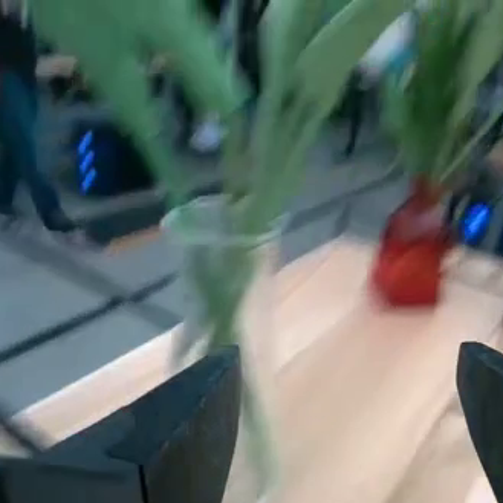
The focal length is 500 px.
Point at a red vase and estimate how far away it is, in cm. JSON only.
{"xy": [405, 277], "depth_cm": 42.5}
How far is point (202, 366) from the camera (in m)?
0.092
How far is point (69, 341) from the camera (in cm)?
193.1
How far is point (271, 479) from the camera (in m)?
0.254
